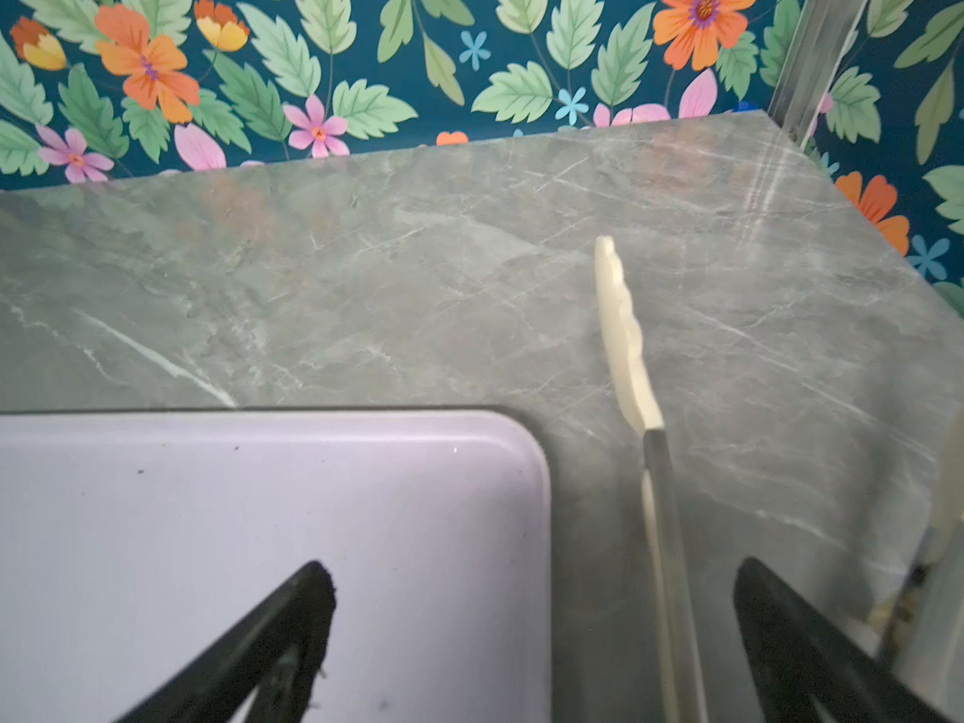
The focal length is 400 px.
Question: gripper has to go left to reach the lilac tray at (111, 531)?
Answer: yes

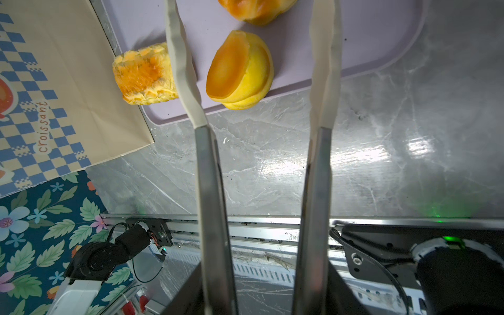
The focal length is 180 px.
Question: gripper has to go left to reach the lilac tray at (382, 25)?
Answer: no

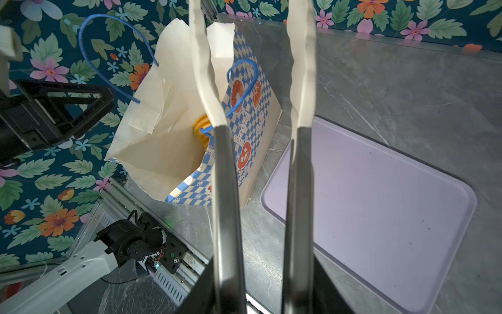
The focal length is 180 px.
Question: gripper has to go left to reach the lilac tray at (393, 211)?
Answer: no

